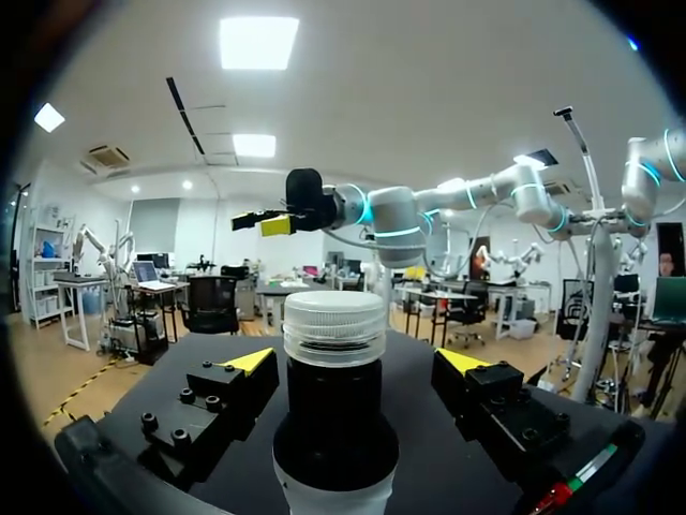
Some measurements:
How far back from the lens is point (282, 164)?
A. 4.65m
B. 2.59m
B
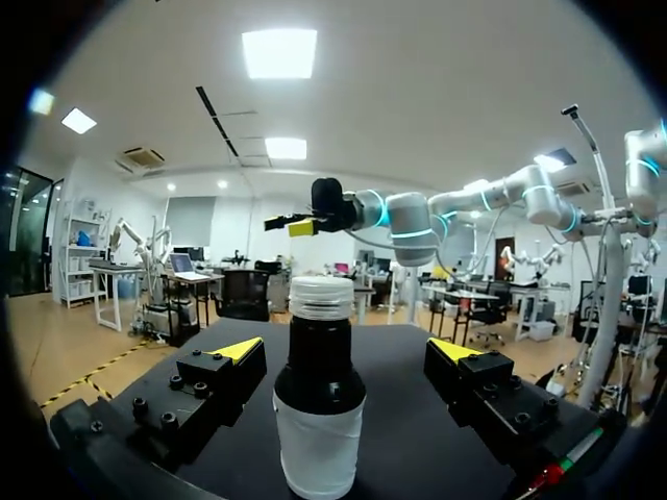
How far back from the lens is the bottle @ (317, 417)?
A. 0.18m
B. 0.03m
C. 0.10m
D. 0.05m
C
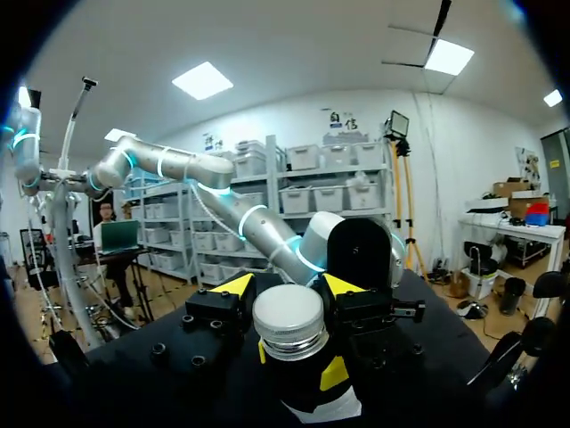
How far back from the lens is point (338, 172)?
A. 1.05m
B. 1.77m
B
